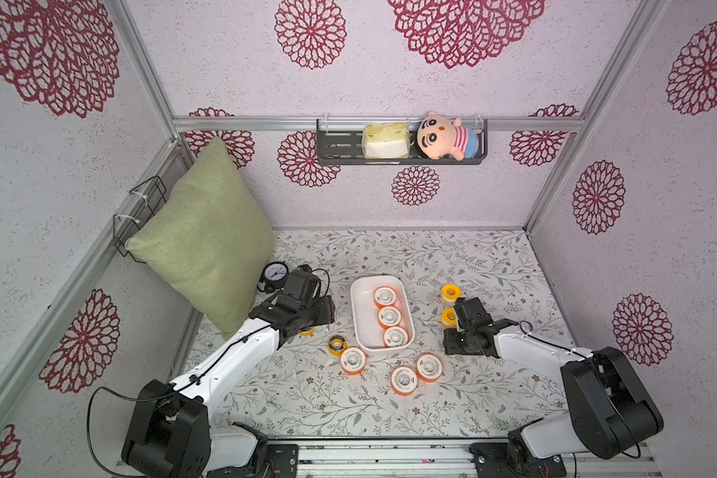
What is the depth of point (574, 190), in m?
1.04
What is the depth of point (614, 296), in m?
0.88
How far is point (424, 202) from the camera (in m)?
1.21
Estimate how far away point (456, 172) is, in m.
1.12
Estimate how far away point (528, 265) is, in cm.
113.2
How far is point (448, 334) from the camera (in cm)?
84.9
